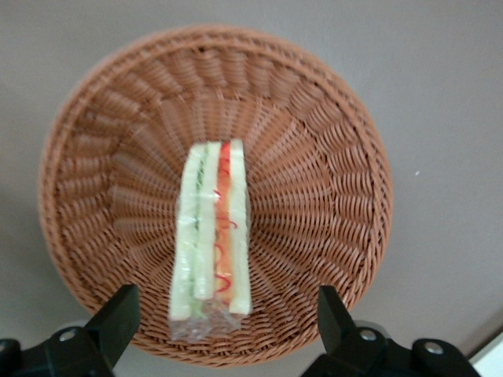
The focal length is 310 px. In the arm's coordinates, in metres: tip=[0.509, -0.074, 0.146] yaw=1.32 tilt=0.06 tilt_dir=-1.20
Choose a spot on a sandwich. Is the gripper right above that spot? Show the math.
Sandwich: at (213, 228)
Spot straight below the gripper: (236, 264)
Error right in the picture ≈ -0.015 m
Error up in the picture ≈ 0.020 m
Picture right, in the arm's axes = (cos(yaw), sin(yaw)) = (cos(1.32), sin(1.32)) = (0.248, 0.969)
Picture up, in the arm's axes = (-sin(yaw), cos(yaw)) = (-0.969, 0.248)
Move = error right × picture right + error up × picture up = -0.015 × (0.248, 0.969) + 0.020 × (-0.969, 0.248) = (-0.023, -0.010) m
Goal = tip + move = (0.509, -0.074) + (-0.023, -0.010) = (0.486, -0.084) m
Distance to move = √((-0.023)² + (-0.010)²) = 0.025 m
Lined up (within 0.02 m)? 0.025 ≥ 0.02, so no
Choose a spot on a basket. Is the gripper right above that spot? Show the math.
Basket: at (331, 196)
Spot straight below the gripper: (236, 264)
Error right in the picture ≈ 0.081 m
Error up in the picture ≈ 0.022 m
Picture right, in the arm's axes = (cos(yaw), sin(yaw)) = (cos(1.32), sin(1.32)) = (0.248, 0.969)
Picture up, in the arm's axes = (-sin(yaw), cos(yaw)) = (-0.969, 0.248)
Move = error right × picture right + error up × picture up = 0.081 × (0.248, 0.969) + 0.022 × (-0.969, 0.248) = (-0.001, 0.084) m
Goal = tip + move = (0.509, -0.074) + (-0.001, 0.084) = (0.508, 0.010) m
Distance to move = √((-0.001)² + 0.084²) = 0.084 m
Lined up (within 0.02 m)? 0.084 ≥ 0.02, so no
